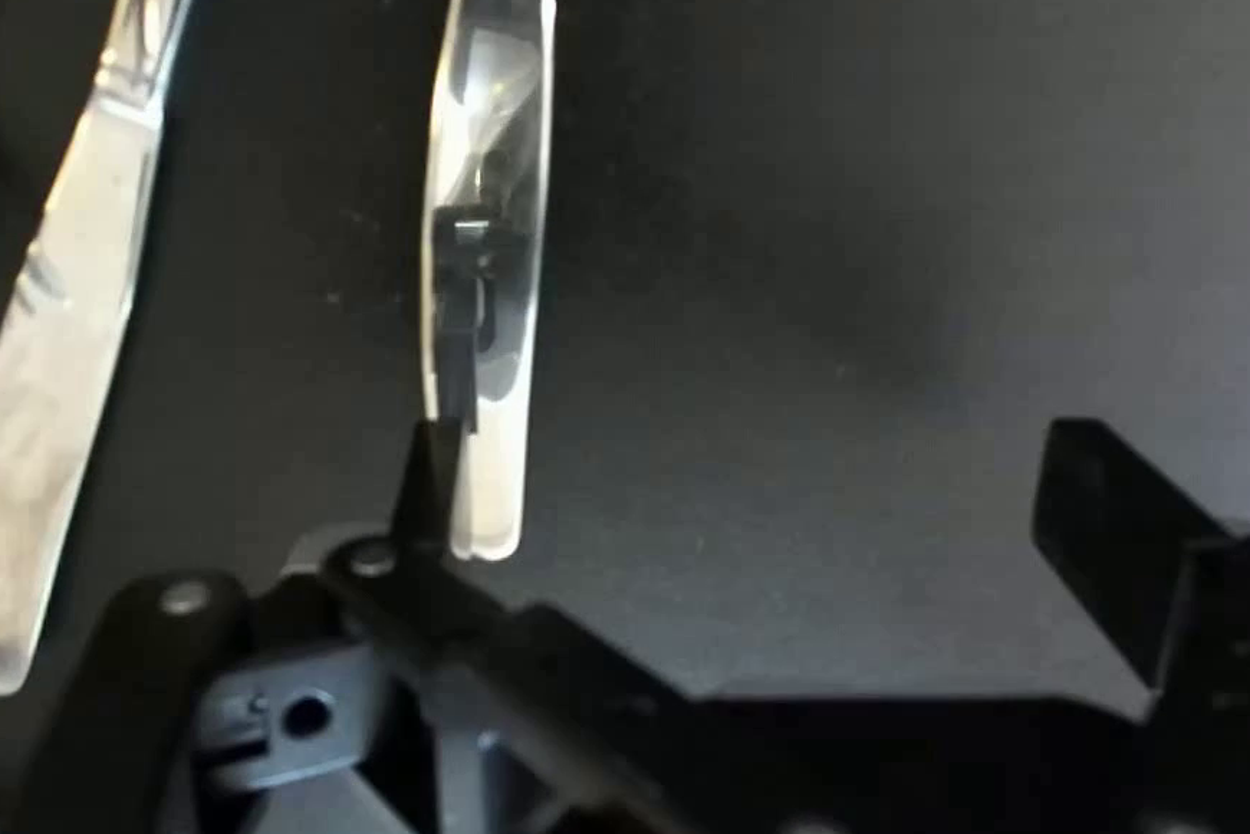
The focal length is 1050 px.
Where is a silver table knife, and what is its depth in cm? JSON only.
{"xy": [490, 110], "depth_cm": 16.4}
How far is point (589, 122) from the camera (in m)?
0.166
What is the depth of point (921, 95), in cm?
16.6
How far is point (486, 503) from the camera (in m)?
0.186
